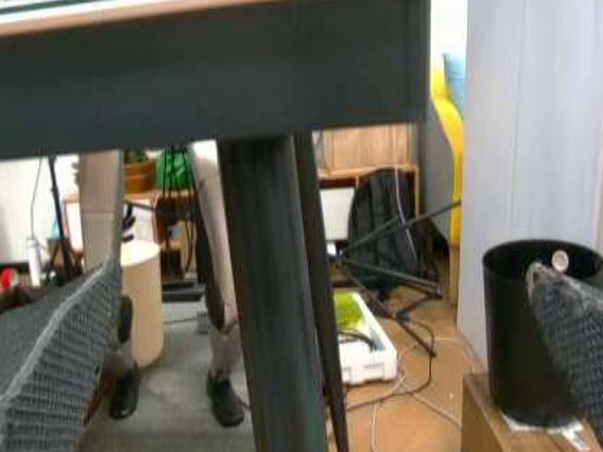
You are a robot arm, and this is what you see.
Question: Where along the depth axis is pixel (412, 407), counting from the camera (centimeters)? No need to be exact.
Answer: About 140 centimeters

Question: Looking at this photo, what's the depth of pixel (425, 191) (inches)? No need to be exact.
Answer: About 86 inches

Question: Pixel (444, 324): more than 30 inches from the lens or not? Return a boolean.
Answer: True

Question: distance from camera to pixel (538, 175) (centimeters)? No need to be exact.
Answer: About 119 centimeters

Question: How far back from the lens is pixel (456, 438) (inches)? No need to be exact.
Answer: About 50 inches

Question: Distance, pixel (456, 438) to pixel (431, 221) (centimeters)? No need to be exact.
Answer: About 102 centimeters

